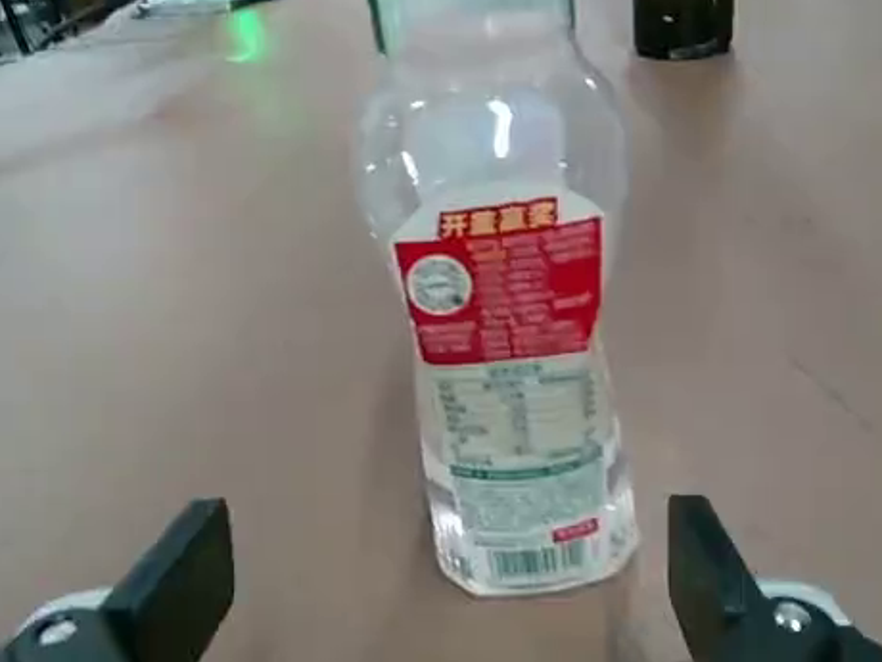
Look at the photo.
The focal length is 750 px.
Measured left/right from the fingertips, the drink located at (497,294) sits 0.9 cm to the right.
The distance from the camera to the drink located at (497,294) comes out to 14.9 cm.
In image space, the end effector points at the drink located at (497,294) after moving up.
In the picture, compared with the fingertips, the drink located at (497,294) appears higher.
